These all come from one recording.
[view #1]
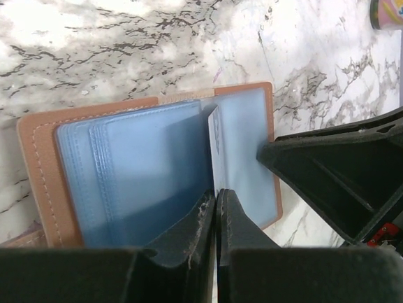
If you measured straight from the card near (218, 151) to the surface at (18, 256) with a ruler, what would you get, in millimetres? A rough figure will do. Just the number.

141

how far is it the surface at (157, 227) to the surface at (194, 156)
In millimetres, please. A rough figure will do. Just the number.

40

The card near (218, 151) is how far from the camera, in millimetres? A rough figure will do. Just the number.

172

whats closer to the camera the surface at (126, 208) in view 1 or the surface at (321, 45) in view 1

surface at (126, 208) in view 1

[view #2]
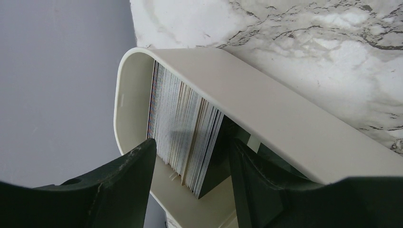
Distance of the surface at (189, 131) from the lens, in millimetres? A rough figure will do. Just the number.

150

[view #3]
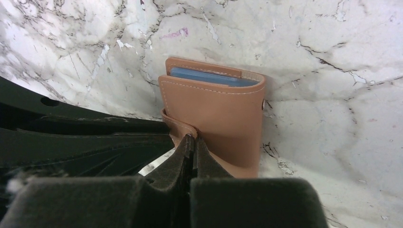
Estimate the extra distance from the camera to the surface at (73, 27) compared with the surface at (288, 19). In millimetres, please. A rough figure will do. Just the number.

98

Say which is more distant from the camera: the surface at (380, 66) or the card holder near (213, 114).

card holder near (213, 114)

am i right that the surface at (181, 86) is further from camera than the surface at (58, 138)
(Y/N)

Y

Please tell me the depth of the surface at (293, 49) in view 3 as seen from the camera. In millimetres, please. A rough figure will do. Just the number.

106

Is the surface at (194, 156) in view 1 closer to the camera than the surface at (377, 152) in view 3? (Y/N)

N

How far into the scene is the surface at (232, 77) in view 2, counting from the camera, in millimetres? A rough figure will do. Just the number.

133

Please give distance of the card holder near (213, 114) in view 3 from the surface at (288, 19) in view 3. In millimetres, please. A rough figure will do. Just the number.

66

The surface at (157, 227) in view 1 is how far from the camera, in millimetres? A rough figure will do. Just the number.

147

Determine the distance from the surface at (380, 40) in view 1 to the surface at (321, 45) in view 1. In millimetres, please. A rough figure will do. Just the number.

190

